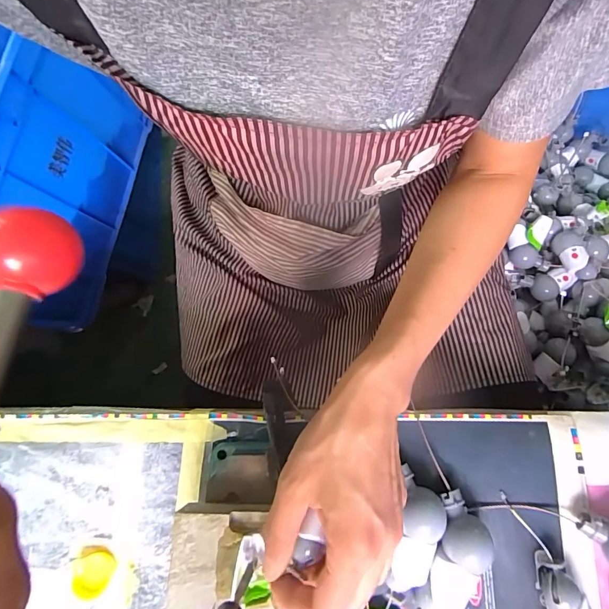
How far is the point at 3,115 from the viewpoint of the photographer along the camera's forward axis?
56.0 cm

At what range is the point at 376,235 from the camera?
0.434m

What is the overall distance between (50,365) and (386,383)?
1.126 m

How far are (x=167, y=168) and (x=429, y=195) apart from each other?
1.025 m

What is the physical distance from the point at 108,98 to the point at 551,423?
2.909ft

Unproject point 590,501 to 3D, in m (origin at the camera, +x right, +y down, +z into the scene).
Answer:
(0.231, 0.156, 0.311)

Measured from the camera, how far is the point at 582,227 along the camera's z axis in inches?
19.12

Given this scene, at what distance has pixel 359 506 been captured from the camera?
22.4 cm

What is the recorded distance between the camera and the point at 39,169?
64.2 centimetres

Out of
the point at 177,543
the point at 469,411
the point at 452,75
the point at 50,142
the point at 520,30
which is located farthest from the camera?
the point at 50,142

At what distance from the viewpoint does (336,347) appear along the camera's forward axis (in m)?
0.544

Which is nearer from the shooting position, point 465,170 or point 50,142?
point 465,170

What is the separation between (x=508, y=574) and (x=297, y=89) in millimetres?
384

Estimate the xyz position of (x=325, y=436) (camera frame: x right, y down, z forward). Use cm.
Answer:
(1.4, 7.6, 23.8)

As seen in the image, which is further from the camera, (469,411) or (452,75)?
(469,411)

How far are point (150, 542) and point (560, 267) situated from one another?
1.785 feet

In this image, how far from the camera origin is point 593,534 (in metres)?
0.294

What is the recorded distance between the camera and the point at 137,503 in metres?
0.348

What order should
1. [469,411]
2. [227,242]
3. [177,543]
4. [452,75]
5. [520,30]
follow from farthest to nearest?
[227,242] → [469,411] → [177,543] → [452,75] → [520,30]

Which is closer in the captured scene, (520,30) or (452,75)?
(520,30)

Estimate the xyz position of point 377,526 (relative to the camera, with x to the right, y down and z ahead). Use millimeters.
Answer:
(41, 121, 226)

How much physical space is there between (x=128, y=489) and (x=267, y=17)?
0.355 m

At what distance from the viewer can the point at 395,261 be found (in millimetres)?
470
